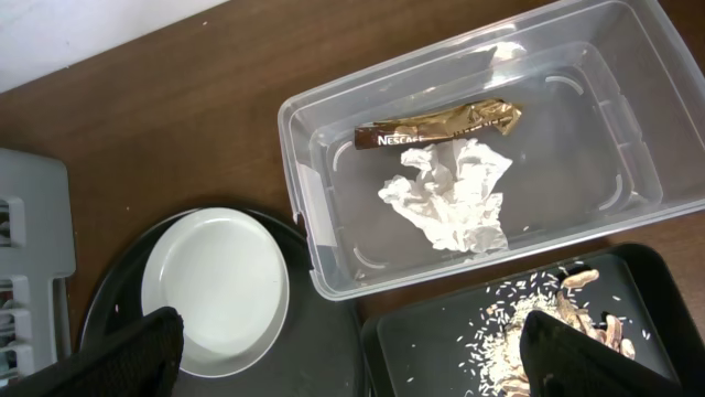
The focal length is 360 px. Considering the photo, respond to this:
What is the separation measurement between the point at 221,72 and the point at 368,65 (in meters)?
0.199

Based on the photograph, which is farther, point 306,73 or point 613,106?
point 306,73

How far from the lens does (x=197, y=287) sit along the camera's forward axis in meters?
0.426

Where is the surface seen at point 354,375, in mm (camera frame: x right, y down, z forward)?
(5, 184, 370)

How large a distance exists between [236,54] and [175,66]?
0.093m

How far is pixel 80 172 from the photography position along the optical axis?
499 millimetres

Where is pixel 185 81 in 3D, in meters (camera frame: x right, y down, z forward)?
(-0.224, -0.160, 0.487)

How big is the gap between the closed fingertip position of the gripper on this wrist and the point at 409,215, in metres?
0.250

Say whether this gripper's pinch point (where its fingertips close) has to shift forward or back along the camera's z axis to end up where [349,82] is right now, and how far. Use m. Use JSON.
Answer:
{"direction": "forward", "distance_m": 0.226}

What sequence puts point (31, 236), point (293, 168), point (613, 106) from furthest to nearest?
point (31, 236) → point (613, 106) → point (293, 168)

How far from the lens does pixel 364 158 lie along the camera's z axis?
40.4 centimetres

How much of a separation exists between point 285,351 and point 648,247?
36.2 centimetres

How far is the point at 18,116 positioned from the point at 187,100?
0.979 ft

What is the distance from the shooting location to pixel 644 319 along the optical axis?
1.058 feet

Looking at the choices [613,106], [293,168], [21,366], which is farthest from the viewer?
[21,366]

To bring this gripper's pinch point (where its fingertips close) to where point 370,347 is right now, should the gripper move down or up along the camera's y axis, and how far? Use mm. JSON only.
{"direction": "down", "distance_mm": 118}

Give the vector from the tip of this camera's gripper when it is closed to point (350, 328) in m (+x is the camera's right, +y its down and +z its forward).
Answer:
(0.002, 0.103, 0.284)

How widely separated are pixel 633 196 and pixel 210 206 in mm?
453

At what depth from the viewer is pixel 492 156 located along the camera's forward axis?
13.07 inches

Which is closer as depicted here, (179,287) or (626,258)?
(626,258)

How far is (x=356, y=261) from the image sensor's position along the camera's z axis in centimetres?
38.5

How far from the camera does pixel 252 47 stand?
1.547ft

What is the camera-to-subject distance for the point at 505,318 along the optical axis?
34.8cm

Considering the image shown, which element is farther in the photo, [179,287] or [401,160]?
[179,287]

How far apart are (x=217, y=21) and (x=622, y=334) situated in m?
0.593

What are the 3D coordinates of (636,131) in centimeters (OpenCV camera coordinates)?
(27.7, -6.4, 34.2)

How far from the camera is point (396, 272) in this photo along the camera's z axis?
374 millimetres
